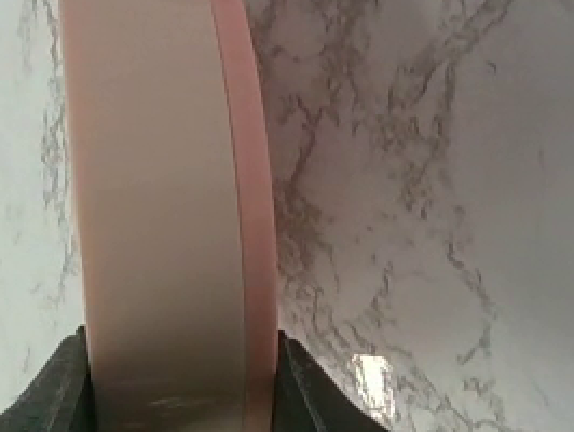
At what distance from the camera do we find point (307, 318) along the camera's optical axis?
197mm

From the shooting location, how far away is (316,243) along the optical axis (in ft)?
0.628

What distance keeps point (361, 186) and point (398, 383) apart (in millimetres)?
43

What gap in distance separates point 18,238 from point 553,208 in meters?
0.189

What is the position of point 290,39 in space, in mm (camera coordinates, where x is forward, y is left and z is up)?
(186, 0, 38)

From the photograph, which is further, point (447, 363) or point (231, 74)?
point (447, 363)

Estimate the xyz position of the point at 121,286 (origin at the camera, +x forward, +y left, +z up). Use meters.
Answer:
(0.116, 0.023, -0.010)

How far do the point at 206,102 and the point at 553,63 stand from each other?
0.211 feet

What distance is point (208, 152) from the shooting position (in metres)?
0.117

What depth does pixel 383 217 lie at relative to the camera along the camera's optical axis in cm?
17.8

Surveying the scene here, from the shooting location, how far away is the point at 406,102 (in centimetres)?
16.9

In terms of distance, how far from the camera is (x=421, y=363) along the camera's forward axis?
7.01 inches

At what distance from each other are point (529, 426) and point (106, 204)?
0.312ft

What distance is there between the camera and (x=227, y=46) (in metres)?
0.123

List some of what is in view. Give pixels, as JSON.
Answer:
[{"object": "pink round cable reel", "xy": [160, 193]}]

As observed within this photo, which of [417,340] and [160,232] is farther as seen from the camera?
[417,340]

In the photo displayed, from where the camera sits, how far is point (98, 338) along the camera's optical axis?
0.386 ft

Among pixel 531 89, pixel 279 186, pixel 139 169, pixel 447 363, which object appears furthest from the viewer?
pixel 279 186
